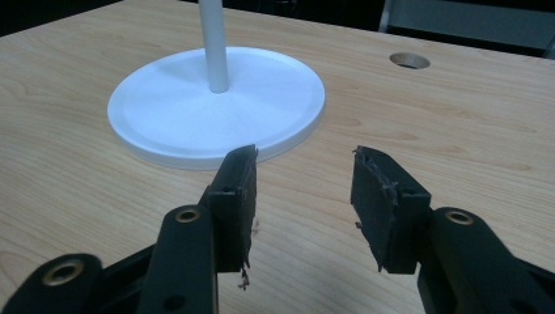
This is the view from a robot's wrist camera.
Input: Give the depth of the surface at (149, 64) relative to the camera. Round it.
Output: 32 centimetres
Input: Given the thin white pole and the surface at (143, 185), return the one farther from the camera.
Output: The thin white pole
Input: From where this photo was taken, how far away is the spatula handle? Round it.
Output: No spatula handle in view, so I can't say.
